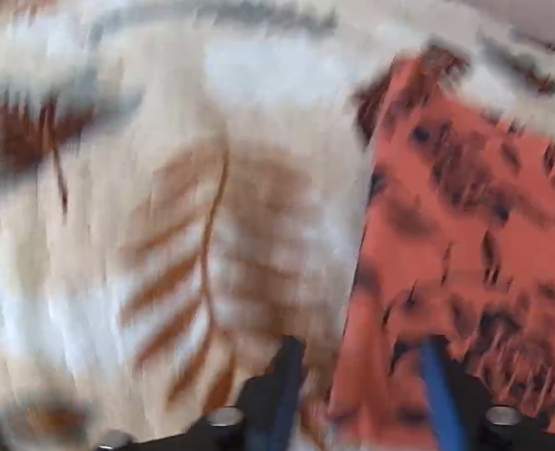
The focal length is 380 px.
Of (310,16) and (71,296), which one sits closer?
(71,296)

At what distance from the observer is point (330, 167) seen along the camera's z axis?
0.216 m

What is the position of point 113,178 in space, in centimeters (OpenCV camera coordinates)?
(-8.4, -2.4, 17.8)

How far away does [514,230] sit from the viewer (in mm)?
196

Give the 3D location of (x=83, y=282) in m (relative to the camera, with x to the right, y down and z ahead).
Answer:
(-0.087, 0.023, 0.150)

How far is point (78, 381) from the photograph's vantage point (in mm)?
130

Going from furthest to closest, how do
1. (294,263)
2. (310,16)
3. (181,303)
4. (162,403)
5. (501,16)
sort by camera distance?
(501,16) → (310,16) → (294,263) → (181,303) → (162,403)

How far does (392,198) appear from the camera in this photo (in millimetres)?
181

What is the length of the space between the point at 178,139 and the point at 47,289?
102mm

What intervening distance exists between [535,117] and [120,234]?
390 millimetres

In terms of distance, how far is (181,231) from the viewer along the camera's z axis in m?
0.170

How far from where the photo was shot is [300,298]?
6.63 inches

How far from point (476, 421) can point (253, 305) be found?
0.355 ft

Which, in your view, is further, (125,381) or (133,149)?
(133,149)

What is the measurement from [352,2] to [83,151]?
29.8cm

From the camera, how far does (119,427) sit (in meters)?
0.126

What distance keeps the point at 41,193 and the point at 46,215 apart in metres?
0.014

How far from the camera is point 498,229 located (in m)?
0.193

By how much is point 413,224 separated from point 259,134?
0.102 m

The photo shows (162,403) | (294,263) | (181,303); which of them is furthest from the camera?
(294,263)

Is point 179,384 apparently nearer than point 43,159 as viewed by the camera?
Yes

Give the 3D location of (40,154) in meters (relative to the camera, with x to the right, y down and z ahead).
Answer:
(-0.134, -0.040, 0.177)

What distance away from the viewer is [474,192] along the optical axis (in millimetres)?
202
